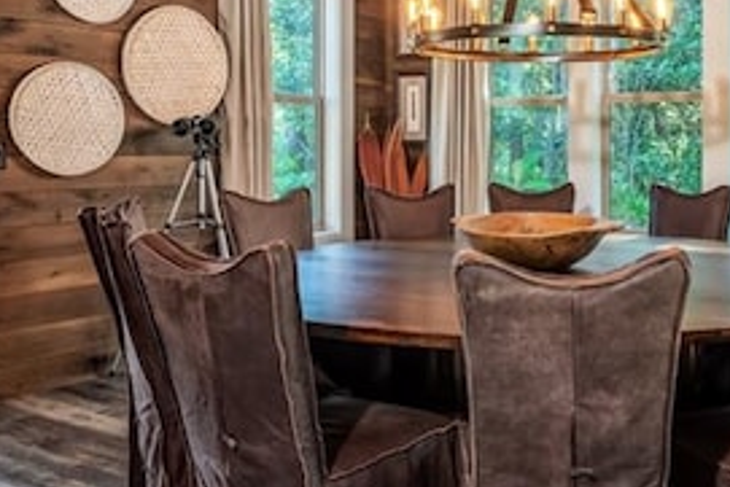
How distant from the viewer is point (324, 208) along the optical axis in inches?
222

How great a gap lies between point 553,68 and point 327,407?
3.35 meters

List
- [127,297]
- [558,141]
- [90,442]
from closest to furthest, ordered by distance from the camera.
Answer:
[127,297], [90,442], [558,141]

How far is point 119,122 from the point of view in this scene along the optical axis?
4382mm

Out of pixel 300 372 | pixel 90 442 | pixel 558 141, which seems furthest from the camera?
pixel 558 141

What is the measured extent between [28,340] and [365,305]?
7.92 ft

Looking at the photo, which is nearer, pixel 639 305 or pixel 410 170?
pixel 639 305

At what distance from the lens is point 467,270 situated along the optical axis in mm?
1570

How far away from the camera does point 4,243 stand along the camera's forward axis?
411 cm

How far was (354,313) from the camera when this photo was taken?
86.8 inches

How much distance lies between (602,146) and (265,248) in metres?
3.49

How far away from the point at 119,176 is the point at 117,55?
577 millimetres

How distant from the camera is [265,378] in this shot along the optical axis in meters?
1.85

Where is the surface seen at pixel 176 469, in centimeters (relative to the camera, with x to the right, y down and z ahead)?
(-47, 58, 248)

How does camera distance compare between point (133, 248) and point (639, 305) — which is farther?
point (133, 248)

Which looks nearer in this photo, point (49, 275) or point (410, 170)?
point (49, 275)

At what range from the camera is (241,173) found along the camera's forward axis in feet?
15.7

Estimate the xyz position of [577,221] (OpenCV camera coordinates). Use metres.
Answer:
(0.66, -0.07, 2.64)

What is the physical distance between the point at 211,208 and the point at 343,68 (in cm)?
139

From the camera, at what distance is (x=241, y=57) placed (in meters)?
4.75

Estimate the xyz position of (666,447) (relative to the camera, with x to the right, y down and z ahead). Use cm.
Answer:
(59, 40, 167)

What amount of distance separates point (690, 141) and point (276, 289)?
347cm

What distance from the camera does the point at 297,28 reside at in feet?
17.8
